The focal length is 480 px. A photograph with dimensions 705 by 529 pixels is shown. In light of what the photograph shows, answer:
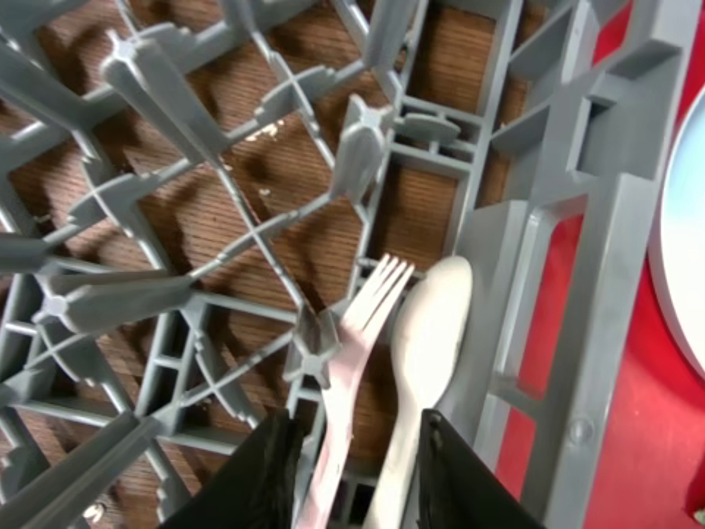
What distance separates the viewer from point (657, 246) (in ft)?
0.605

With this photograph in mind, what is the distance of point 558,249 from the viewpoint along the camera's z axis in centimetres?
19.7

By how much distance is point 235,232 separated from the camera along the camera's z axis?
0.189 m

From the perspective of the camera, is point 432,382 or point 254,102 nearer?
point 432,382

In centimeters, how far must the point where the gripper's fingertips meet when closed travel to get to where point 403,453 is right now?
7.5

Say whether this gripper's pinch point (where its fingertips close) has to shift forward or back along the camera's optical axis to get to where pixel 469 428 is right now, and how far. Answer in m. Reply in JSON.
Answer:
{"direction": "forward", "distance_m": 0.041}

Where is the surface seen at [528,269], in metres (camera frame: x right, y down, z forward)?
(0.050, 0.001, 0.135)

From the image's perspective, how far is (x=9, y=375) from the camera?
167 millimetres

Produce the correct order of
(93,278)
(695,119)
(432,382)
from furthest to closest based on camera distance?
(695,119) > (432,382) > (93,278)

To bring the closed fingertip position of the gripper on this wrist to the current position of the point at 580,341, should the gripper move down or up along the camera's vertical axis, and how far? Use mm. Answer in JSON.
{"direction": "up", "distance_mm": 18}

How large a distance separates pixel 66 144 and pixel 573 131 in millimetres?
181

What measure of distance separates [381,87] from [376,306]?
0.094 m

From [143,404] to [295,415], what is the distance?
5.3 centimetres

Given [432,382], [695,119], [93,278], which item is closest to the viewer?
[93,278]

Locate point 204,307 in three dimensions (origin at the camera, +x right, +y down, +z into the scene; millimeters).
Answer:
(-53, 16, 171)

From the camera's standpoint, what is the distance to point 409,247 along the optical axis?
0.195m

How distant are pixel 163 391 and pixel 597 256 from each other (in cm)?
14.8

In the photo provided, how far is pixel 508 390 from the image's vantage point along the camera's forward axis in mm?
123

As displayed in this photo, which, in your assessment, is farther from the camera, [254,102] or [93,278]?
[254,102]

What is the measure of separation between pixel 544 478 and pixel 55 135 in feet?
0.637

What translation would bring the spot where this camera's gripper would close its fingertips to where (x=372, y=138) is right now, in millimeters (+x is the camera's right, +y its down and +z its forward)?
(4, -61, 7)

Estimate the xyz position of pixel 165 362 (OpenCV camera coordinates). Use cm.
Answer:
(-6.6, 3.4, 16.8)

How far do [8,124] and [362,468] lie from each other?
190 mm

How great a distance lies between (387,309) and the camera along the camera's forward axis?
0.146 metres

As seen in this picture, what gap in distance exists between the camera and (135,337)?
186 mm

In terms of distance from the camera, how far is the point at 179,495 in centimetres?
16.6

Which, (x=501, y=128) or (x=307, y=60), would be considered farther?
(x=307, y=60)
